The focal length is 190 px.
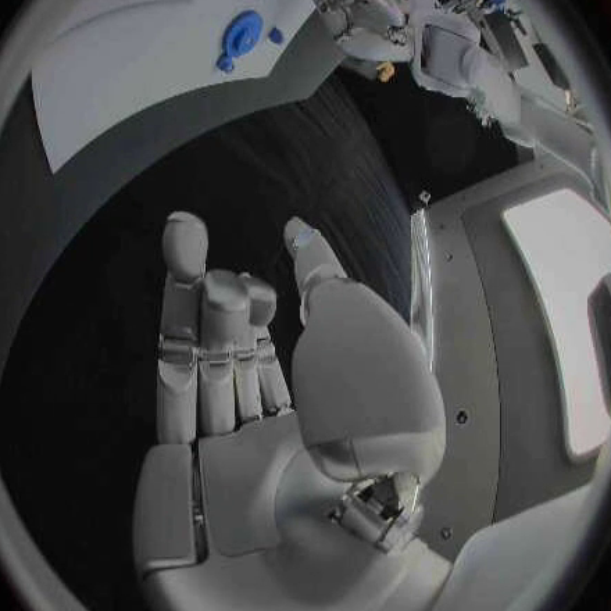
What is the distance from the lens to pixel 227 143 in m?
0.640

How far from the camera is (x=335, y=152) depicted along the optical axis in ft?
4.106

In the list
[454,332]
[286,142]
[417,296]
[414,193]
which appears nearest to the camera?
[286,142]

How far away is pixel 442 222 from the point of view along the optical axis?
2.074 m

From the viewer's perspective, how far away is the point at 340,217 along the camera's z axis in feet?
3.794

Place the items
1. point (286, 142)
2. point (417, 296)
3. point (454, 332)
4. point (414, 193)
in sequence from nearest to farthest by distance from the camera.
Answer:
point (286, 142)
point (454, 332)
point (417, 296)
point (414, 193)

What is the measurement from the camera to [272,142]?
82.7 centimetres

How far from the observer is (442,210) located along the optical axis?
7.151 feet

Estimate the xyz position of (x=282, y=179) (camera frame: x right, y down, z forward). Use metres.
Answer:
(-0.108, -0.501, 0.846)

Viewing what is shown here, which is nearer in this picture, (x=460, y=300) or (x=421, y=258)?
(x=460, y=300)

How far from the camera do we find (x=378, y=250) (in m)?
1.484

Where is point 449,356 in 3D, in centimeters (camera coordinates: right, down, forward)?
(122.5, 34.2, 130.9)

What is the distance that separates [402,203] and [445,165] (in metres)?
0.812

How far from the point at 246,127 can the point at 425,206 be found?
9.520 ft

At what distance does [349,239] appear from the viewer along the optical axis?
1.191 meters

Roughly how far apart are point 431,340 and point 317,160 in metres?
1.540

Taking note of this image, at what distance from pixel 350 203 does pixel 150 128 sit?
1.307 m

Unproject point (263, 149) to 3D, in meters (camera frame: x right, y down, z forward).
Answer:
(-0.199, -0.614, 0.779)

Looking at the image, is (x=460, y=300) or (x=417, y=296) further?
(x=417, y=296)

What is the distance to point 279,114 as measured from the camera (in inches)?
35.03

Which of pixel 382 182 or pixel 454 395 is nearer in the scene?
pixel 454 395

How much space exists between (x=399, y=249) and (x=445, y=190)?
1418 mm

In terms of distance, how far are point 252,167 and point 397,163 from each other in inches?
99.95
